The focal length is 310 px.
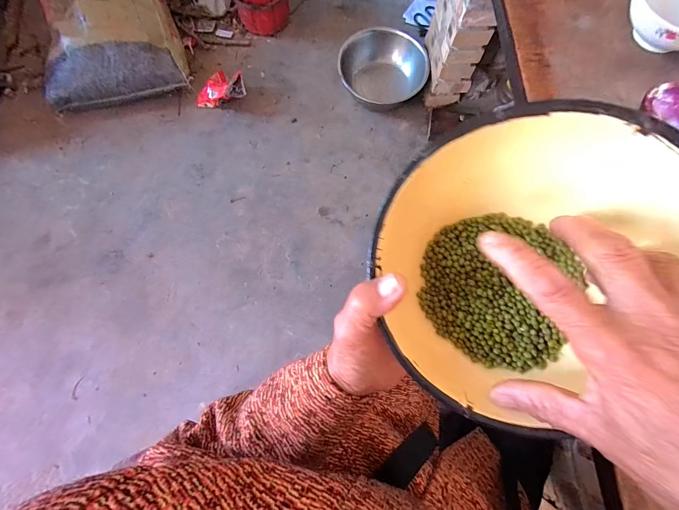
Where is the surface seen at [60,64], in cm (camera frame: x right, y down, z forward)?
(-92.1, -62.7, 102.9)

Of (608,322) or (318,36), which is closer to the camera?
(608,322)

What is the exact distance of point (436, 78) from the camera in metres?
1.049

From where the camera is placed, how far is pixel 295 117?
1159 millimetres

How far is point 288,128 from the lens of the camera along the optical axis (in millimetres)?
1150

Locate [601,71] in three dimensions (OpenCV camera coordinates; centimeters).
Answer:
(38.2, -26.7, 45.3)

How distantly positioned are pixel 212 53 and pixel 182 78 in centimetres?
20.5

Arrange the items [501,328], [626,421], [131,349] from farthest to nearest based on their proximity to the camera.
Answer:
[131,349] > [501,328] > [626,421]

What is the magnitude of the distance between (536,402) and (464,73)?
3.698 feet

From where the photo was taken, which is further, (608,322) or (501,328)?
(501,328)

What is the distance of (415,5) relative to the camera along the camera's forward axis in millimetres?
1270

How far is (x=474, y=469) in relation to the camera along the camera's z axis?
0.443 meters

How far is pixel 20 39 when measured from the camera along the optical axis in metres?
1.306

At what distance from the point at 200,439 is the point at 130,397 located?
2.776 feet

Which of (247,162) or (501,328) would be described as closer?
(501,328)

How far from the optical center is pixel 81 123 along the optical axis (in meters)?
1.111

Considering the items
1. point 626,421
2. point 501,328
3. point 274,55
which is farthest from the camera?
point 274,55

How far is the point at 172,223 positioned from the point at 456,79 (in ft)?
3.503

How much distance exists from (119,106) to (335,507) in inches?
53.63

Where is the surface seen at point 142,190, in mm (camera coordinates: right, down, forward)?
(-662, -216, 1049)

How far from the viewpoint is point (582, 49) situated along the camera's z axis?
466 mm

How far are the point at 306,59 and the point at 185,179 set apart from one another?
650 mm

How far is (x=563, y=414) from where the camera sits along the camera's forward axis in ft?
0.521
